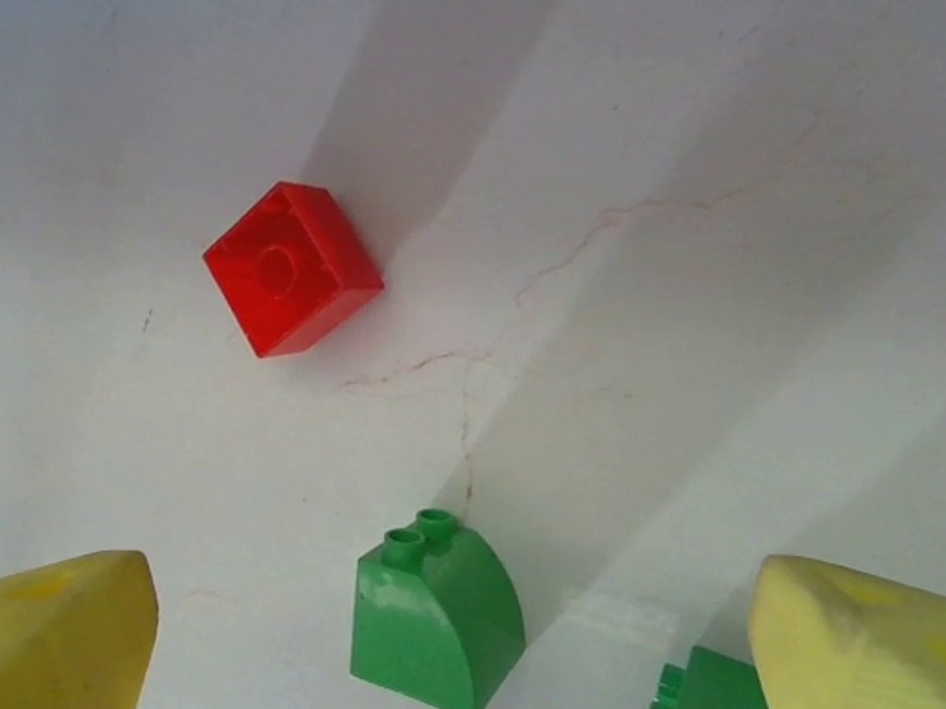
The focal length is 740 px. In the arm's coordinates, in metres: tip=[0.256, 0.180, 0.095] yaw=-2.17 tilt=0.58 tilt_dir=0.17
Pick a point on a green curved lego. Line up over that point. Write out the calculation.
Green curved lego: at (435, 612)
Spot straight below the gripper: (603, 453)
Error right in the picture ≈ -0.029 m
Error up in the picture ≈ -0.032 m
Picture right, in the arm's axes = (cos(yaw), sin(yaw)) = (cos(-2.17), sin(-2.17)) = (-0.564, -0.826)
Picture up, in the arm's axes = (-sin(yaw), cos(yaw)) = (0.826, -0.564)
Move = error right × picture right + error up × picture up = -0.029 × (-0.564, -0.826) + (-0.032) × (0.826, -0.564) = (-0.010, 0.042) m
New position = tip + move = (0.256, 0.180) + (-0.010, 0.042) = (0.246, 0.222) m
Length of the move = √((-0.010)² + 0.042²) = 0.043 m
Lined up already (within 0.02 m)? 0.043 ≥ 0.02, so no
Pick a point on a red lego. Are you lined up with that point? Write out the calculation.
Red lego: at (292, 265)
Spot straight below the gripper: (603, 453)
Error right in the picture ≈ -0.070 m
Error up in the picture ≈ 0.043 m
Picture right, in the arm's axes = (cos(yaw), sin(yaw)) = (cos(-2.17), sin(-2.17)) = (-0.564, -0.826)
Picture up, in the arm's axes = (-sin(yaw), cos(yaw)) = (0.826, -0.564)
Move = error right × picture right + error up × picture up = -0.070 × (-0.564, -0.826) + 0.043 × (0.826, -0.564) = (0.075, 0.034) m
New position = tip + move = (0.256, 0.180) + (0.075, 0.034) = (0.331, 0.214) m
Length of the move = √(0.075² + 0.034²) = 0.082 m
Lined up (within 0.02 m)? 0.082 ≥ 0.02, so no
